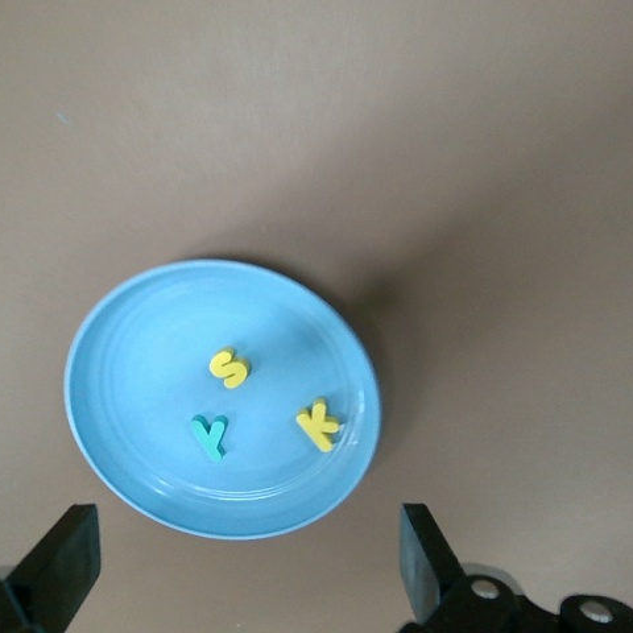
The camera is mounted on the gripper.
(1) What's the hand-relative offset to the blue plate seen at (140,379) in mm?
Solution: Left by 83 mm, then up by 10 mm, then forward by 170 mm
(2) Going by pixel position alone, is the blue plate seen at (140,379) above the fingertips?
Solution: Yes
